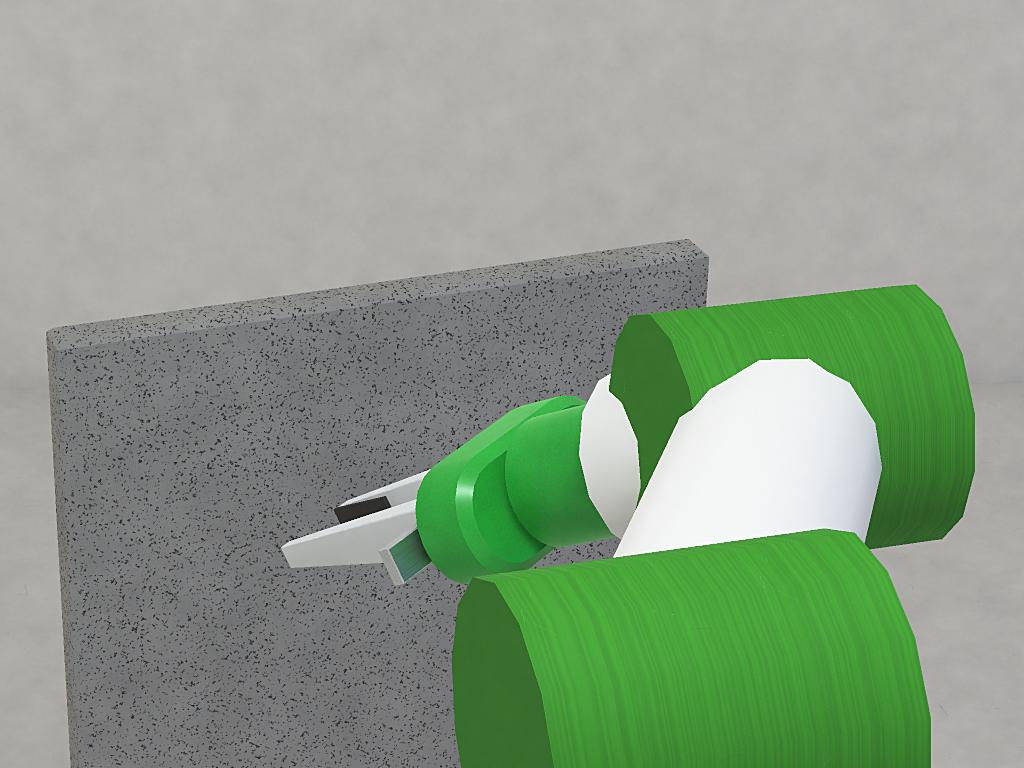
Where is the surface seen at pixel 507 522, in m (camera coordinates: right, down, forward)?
(-0.002, 0.054, 1.062)

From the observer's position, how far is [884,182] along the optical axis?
3409 millimetres

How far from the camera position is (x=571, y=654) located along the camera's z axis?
27.57 inches

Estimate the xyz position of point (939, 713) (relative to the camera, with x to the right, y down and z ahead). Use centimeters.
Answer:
(44.3, 34.1, 283.4)

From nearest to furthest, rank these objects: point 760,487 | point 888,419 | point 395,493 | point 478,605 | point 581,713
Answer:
point 581,713 → point 478,605 → point 760,487 → point 888,419 → point 395,493

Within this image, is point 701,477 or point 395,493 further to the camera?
point 395,493

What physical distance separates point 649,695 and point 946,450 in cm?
29.6

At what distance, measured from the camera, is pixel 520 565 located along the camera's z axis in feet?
3.49

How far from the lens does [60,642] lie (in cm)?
291.8

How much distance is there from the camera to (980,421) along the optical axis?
344.1 cm

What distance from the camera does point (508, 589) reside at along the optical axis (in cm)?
71.9

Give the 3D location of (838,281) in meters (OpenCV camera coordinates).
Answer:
(0.413, -0.130, 3.465)

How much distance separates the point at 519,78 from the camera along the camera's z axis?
3.32m

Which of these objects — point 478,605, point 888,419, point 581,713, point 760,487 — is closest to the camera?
point 581,713

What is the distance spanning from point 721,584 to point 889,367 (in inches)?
10.02

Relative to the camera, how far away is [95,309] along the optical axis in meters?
3.42

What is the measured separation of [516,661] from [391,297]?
122.1 centimetres

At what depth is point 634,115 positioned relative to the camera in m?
3.35

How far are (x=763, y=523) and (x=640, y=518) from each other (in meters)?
0.05

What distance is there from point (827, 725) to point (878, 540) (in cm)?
28.3

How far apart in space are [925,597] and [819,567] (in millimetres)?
2351
